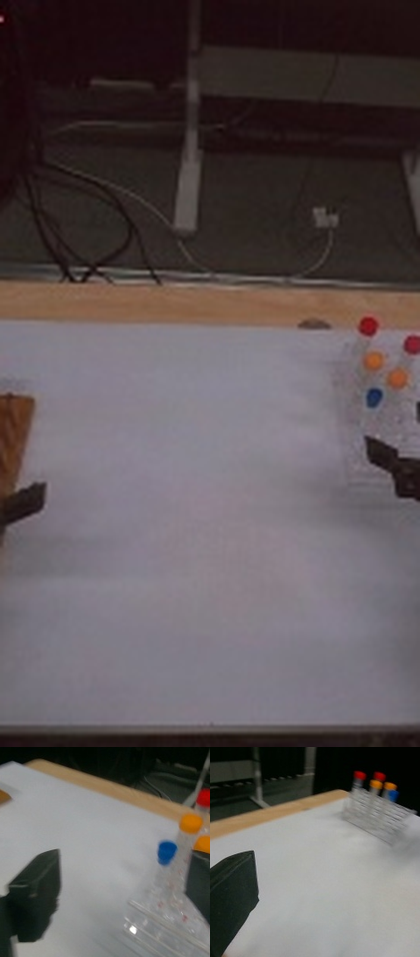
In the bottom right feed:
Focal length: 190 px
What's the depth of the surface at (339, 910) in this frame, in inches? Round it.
About 11 in from the camera.

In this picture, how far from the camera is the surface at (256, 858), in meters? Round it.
Approximately 0.37 m.

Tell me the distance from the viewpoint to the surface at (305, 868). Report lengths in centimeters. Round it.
The depth is 35 cm.

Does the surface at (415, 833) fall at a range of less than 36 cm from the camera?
no

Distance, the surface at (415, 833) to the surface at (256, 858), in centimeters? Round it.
40 cm or so.

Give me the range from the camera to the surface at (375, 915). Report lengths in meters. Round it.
The camera is 0.29 m from the surface at (375, 915).

